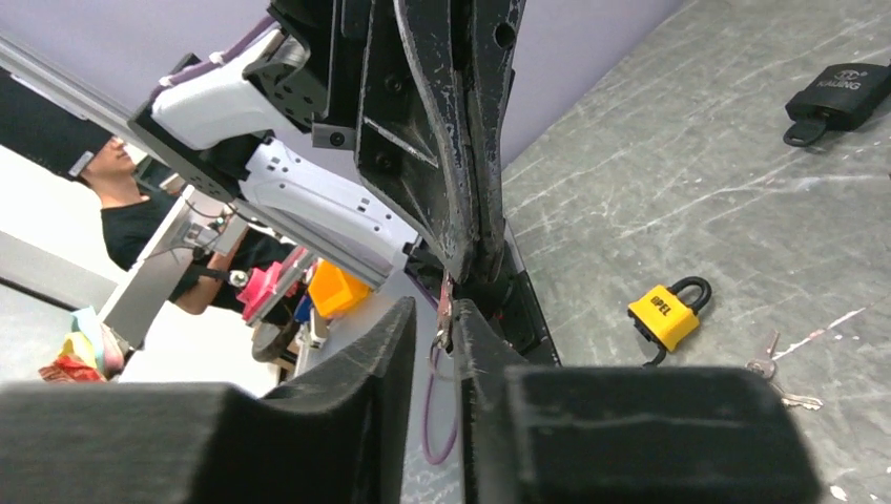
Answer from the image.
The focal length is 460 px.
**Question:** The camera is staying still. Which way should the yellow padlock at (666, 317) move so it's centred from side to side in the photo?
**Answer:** left

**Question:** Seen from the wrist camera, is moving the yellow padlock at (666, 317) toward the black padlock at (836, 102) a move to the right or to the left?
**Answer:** right

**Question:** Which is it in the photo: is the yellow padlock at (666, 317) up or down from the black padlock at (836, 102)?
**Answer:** down

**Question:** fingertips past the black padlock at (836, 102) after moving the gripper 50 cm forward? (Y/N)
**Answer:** Y

